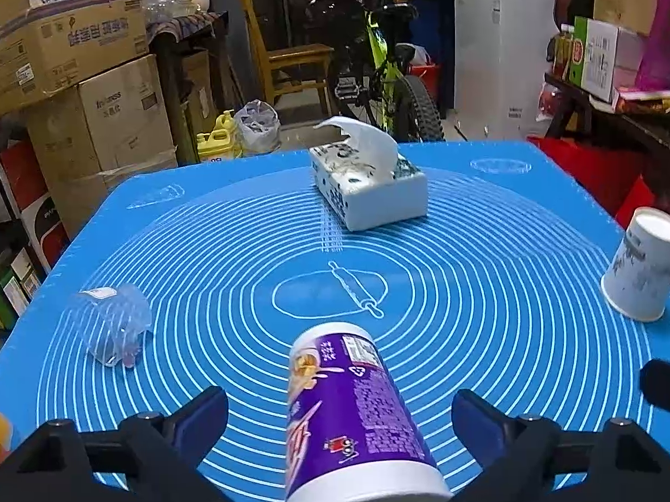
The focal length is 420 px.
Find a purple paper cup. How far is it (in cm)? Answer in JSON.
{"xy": [350, 421], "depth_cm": 17.0}
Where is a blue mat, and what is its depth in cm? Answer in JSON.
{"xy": [453, 288], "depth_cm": 34.0}
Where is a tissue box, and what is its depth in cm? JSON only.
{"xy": [370, 188], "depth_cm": 38.9}
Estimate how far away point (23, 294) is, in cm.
93.2
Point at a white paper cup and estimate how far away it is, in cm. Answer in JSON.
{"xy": [642, 271], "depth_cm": 27.2}
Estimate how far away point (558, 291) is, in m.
0.33
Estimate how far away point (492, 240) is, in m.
0.39
